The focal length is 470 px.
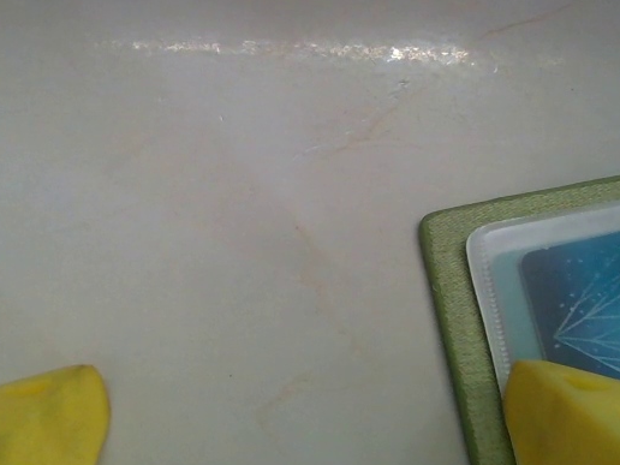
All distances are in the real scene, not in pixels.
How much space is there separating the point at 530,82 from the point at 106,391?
11.8cm

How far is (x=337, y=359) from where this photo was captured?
0.102 metres

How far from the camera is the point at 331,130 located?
0.107 metres

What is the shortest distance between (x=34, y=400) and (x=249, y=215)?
52 mm

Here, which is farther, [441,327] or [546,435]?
[441,327]

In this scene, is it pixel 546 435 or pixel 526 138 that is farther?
pixel 526 138

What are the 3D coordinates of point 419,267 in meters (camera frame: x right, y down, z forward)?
(0.024, 0.008, 0.106)

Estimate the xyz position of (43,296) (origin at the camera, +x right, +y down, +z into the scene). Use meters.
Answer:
(-0.055, 0.013, 0.096)

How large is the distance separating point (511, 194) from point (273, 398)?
0.070 meters

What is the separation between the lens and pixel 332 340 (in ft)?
0.334

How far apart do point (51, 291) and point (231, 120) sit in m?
0.053

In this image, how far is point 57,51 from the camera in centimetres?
10.2

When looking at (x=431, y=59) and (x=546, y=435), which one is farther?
(x=431, y=59)

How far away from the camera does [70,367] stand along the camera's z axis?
8.9cm

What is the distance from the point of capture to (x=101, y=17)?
0.104 m

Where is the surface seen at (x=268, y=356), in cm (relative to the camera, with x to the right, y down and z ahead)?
(-0.9, 2.6, 10.0)

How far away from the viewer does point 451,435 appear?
10.3cm

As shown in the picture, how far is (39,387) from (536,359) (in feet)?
0.295

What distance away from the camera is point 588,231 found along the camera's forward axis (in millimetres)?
106

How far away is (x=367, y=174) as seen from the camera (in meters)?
0.107
